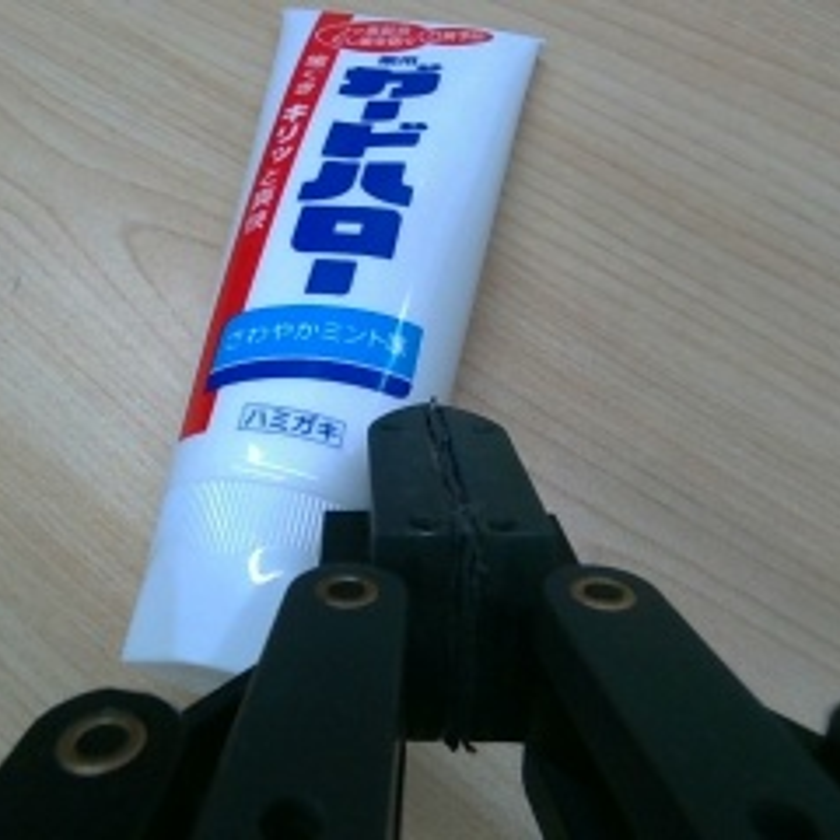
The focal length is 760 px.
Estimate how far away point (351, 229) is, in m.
0.129
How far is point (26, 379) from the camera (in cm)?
15.4
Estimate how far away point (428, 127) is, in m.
0.146
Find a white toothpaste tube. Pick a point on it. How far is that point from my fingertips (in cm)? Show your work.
Where the fingertips would meet: at (426, 463), depth ~ 11.2 cm
White toothpaste tube: at (397, 92), depth ~ 15.4 cm
Ahead = object depth - fingertip depth = 15.4 - 11.2 = 4.2 cm
Right of the fingertips ~ -0.3 cm
Down from the fingertips ~ -7.3 cm
Distance = sqrt(ahead**2 + right**2 + down**2) = sqrt(4.2**2 + (-0.3)**2 + (-7.3)**2) = 8.4 cm
